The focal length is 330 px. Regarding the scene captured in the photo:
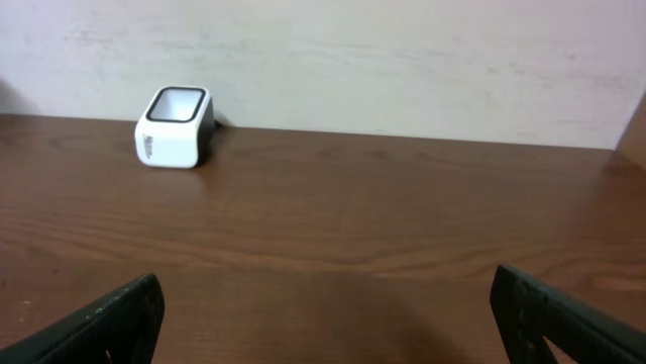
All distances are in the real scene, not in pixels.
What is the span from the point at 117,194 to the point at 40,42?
1.163 feet

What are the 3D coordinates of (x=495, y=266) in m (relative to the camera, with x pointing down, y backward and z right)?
(0.088, -0.333, 0.179)

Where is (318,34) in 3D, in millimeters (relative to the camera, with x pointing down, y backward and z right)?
(-234, -525, -3)

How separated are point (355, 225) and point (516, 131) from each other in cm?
40.7

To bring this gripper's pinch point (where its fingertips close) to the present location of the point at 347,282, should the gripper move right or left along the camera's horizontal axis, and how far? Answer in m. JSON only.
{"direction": "right", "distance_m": 0.026}

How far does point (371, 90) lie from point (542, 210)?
314mm

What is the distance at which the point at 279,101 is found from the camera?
22.92 inches

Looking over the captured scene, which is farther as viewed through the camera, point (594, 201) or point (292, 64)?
point (292, 64)

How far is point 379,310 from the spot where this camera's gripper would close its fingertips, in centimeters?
20.9

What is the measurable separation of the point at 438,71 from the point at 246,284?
0.456 meters

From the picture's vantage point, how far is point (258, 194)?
0.426 metres

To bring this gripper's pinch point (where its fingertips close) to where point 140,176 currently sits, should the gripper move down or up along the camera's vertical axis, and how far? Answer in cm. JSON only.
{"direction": "up", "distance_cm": 4.1}

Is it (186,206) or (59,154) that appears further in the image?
(59,154)

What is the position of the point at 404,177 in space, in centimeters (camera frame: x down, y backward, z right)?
(-0.5, -47.8, 12.3)

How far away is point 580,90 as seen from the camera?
1.808ft

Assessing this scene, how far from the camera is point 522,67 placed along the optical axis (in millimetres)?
536

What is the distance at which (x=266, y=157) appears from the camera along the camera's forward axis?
511 mm

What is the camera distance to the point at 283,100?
581 mm

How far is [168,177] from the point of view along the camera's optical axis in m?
0.449

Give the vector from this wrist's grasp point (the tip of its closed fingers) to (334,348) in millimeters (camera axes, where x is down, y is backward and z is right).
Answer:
(94, -157, 11)

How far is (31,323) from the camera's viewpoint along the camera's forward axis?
0.259 metres

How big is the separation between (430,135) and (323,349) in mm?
458

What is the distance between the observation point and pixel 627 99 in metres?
0.556

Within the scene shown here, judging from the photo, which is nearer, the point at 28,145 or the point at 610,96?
the point at 28,145

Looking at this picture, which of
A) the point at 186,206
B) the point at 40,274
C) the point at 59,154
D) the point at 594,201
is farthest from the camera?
the point at 59,154

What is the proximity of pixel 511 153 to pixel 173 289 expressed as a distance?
55.9 cm

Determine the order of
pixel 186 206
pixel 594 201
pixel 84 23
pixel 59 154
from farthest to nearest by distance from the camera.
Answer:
pixel 84 23
pixel 59 154
pixel 594 201
pixel 186 206
